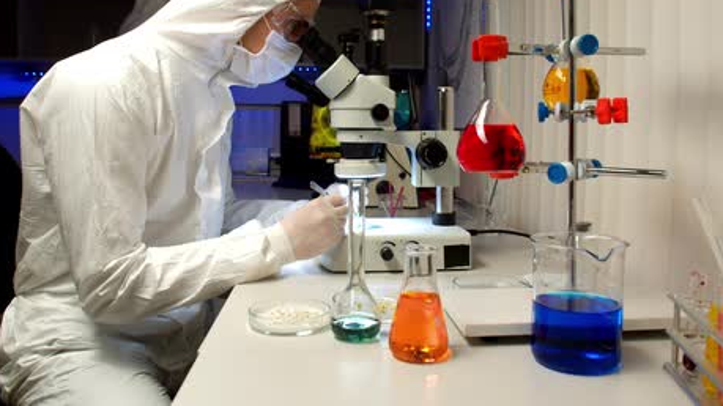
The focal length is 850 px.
Question: I'm curious how wide the glass beaker with blue liquid at [578, 302] is.
Answer: Around 8.3 centimetres across.

Question: How long is it, the white microscope?
Answer: Around 35.8 centimetres long.

Question: Compute the real length of the glass beaker with blue liquid at [578, 302].
Answer: Maybe 13.1 centimetres.

